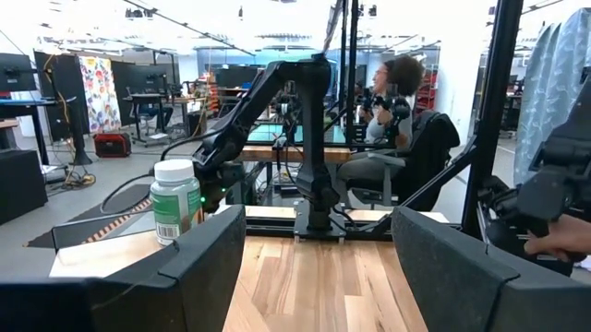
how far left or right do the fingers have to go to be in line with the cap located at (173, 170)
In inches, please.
It comes to 6.9 inches left.

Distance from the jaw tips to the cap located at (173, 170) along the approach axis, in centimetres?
27.1 centimetres in the pointing direction.

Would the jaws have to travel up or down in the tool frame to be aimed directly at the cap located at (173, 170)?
Go down.

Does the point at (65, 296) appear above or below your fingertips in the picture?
The point at (65, 296) appears below the fingertips in the picture.

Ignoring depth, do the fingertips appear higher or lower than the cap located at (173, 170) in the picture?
In the picture, the fingertips appear lower than the cap located at (173, 170).

